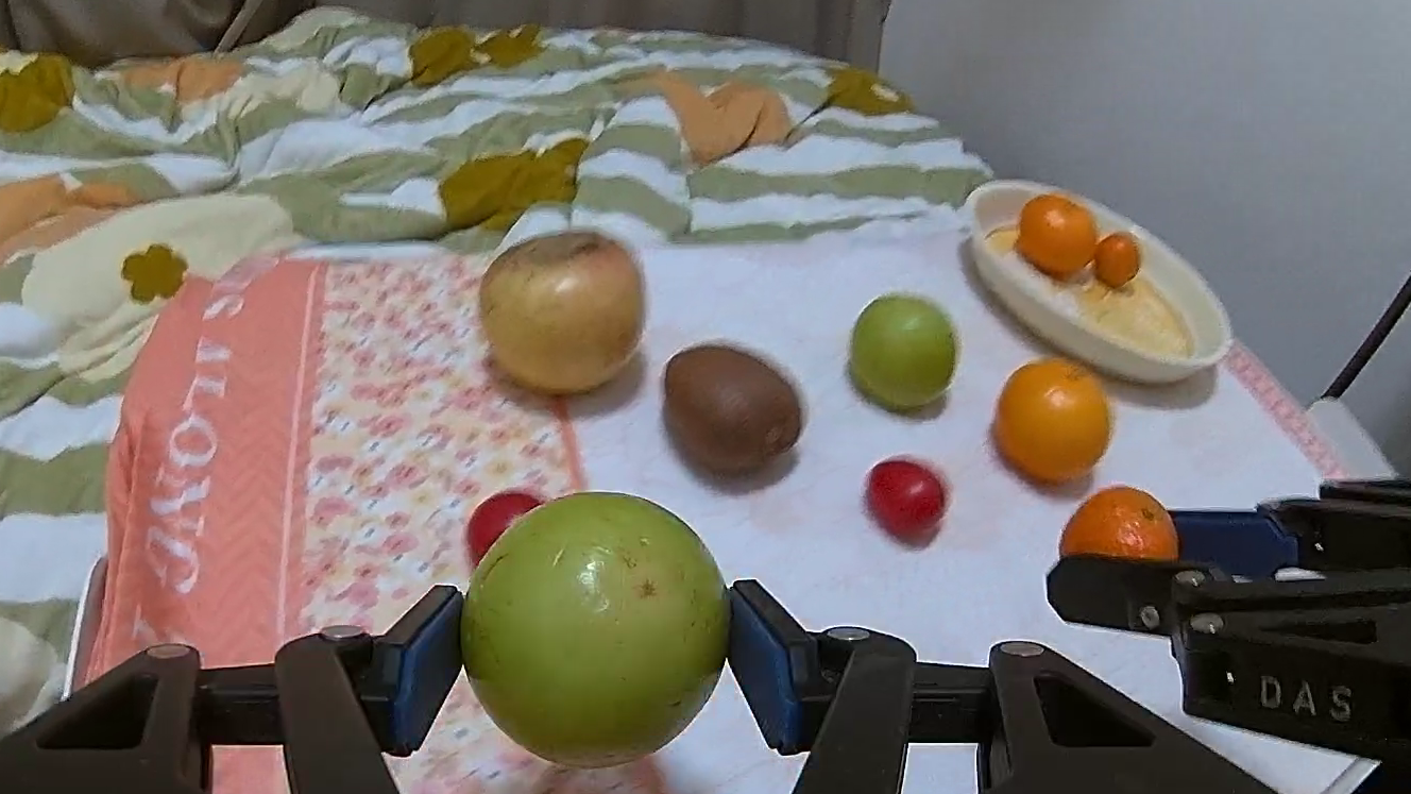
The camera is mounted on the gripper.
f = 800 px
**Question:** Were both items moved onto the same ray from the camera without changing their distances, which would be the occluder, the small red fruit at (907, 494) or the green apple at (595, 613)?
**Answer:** the green apple

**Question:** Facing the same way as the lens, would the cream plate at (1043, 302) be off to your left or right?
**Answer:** right

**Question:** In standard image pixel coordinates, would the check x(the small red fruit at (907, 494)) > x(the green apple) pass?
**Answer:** yes

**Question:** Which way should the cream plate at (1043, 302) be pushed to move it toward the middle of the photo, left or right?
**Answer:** left

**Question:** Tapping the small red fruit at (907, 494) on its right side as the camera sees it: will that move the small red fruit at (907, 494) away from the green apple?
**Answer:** no

